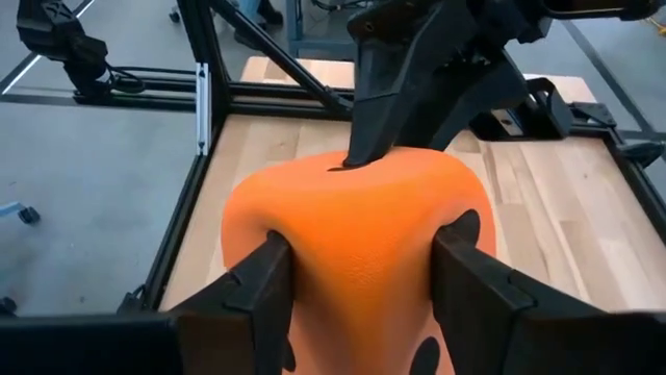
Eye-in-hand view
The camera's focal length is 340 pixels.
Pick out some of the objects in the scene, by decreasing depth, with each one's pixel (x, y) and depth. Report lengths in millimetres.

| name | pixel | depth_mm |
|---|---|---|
| black caster wheel | [29, 216] | 1363 |
| black metal frame | [312, 99] | 634 |

